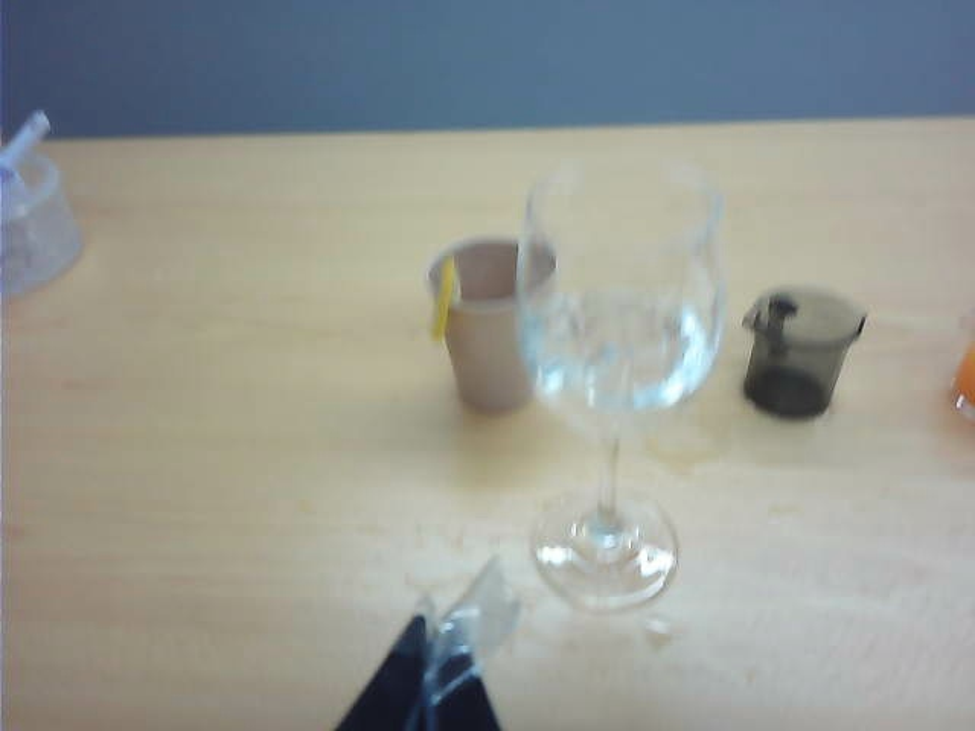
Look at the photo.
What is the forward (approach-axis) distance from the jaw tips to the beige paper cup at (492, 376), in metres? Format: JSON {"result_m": 0.296}
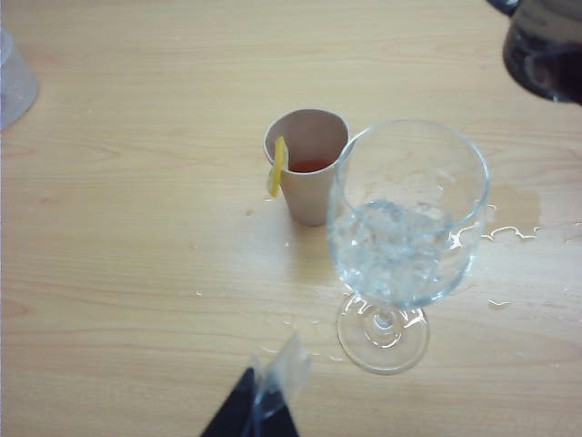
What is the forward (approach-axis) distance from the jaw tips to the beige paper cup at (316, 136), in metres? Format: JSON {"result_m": 0.306}
